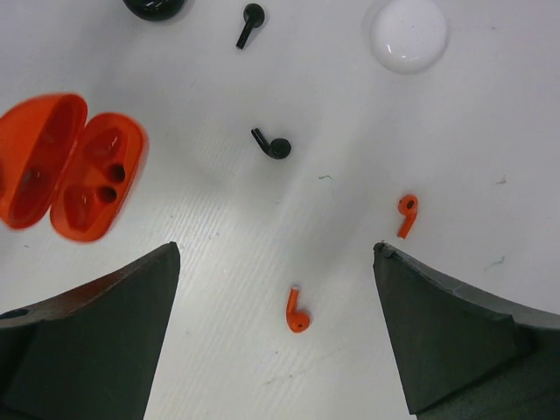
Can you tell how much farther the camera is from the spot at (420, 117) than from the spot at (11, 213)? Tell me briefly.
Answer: by 14.3 centimetres
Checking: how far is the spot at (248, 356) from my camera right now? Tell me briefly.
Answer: Around 26.1 centimetres.
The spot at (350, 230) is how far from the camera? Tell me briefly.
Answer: Somewhere near 25.1 centimetres.
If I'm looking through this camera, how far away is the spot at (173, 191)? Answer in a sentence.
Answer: It's 26.1 centimetres away.
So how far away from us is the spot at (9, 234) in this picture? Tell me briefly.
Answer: 27.3 centimetres.
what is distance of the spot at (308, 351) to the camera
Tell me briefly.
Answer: Looks like 25.6 centimetres.
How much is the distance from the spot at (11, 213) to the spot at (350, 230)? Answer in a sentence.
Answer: The distance is about 20.0 centimetres.
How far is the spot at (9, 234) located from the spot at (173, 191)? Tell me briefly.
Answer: Estimated: 14.3 centimetres.
